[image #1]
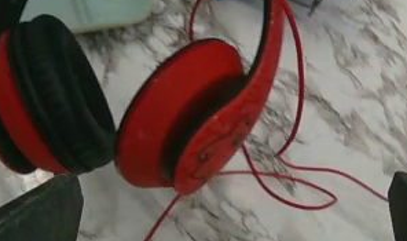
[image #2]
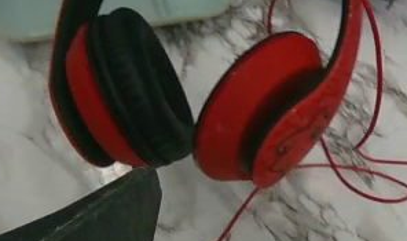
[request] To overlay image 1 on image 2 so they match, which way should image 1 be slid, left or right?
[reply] right
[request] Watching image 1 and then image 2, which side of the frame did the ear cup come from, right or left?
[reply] left
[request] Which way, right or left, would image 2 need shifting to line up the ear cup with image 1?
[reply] left
